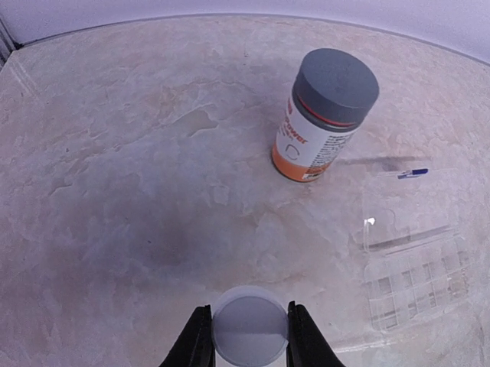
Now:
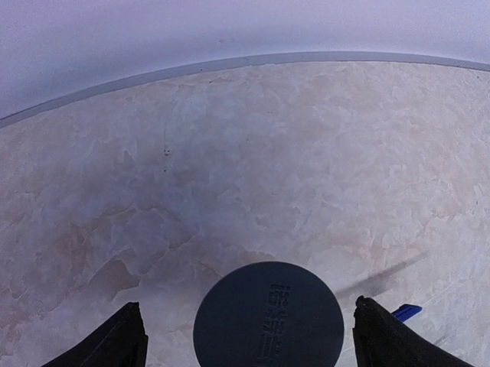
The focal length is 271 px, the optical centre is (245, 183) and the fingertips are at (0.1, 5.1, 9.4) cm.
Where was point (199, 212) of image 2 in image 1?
[268, 90]
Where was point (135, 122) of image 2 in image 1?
[222, 35]
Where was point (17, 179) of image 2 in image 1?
[113, 59]
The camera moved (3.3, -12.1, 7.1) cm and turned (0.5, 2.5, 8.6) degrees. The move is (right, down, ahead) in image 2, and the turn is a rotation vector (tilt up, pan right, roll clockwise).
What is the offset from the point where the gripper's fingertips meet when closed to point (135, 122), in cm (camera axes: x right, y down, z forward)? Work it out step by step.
In image 1: (222, 35)
Lens distortion: too large to triangulate
Estimated depth ≈ 23.9 cm
Right of the camera ≈ -10.5 cm
Down from the camera ≈ -5.8 cm
From the fingertips = (right, down, depth) - fingertips = (-10.5, -5.8, 23.9) - (0.1, 5.1, 9.4) = (-10.6, -10.9, 14.5) cm
Between the fingers? no
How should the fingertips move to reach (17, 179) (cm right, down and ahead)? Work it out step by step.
In image 1: (113, 59)
Lens distortion: too large to triangulate
Estimated depth ≈ 20.7 cm
Right of the camera ≈ -23.3 cm
Down from the camera ≈ -0.5 cm
From the fingertips = (right, down, depth) - fingertips = (-23.3, -0.5, 20.7) - (0.1, 5.1, 9.4) = (-23.4, -5.6, 11.3) cm
Between the fingers? no
